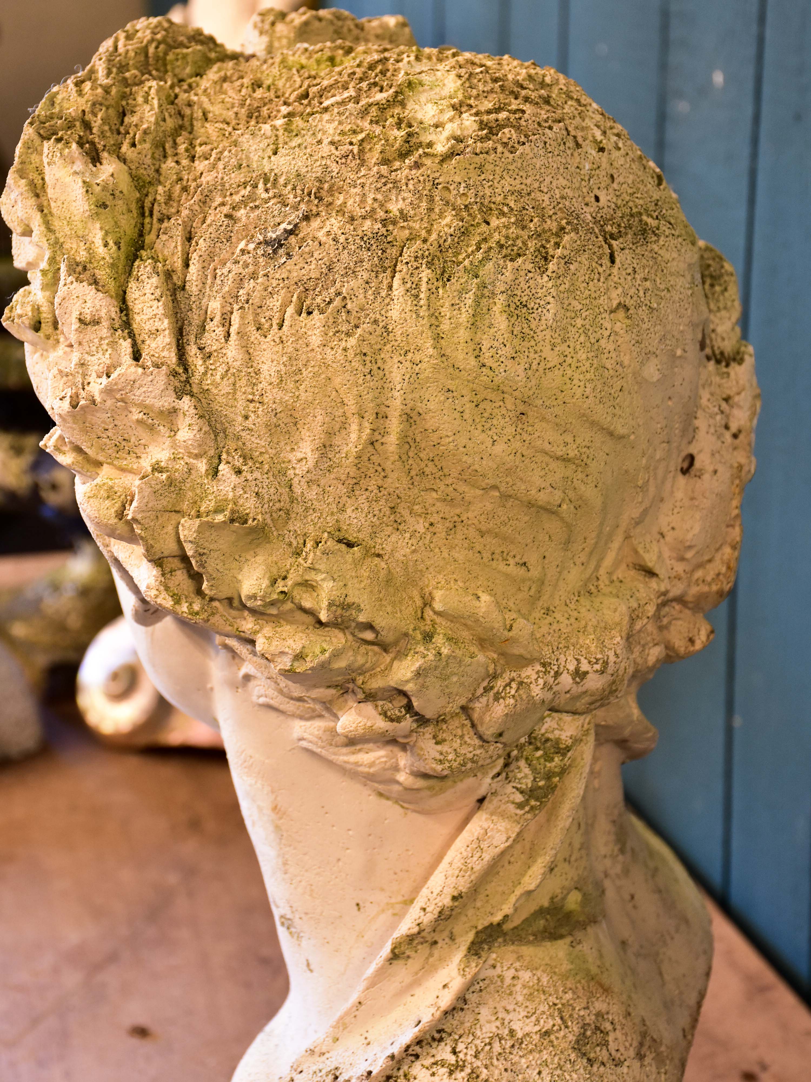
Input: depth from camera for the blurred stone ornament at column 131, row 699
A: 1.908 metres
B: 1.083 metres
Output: B: 1.083 metres
